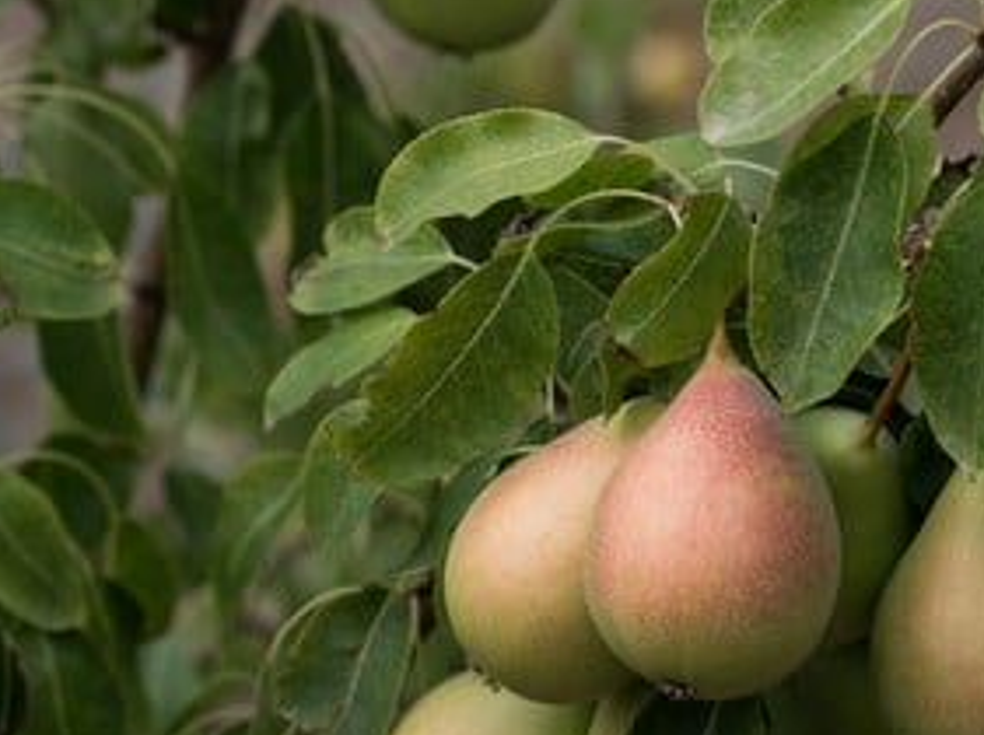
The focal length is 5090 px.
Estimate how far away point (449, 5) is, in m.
1.51
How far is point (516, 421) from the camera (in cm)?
123.4
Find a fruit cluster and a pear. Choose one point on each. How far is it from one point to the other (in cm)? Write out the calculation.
Fruit cluster: at (740, 617), depth ~ 116.2 cm
Pear: at (716, 540), depth ~ 115.1 cm
Difference in the image plane ~ 1.9 cm
Depth difference = 116.2 - 115.1 = 1.1 cm
Total distance = sqrt(difference in the image plane**2 + depth difference**2) = sqrt(1.9**2 + 1.1**2) = 2.2 cm
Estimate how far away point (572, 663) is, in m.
1.22
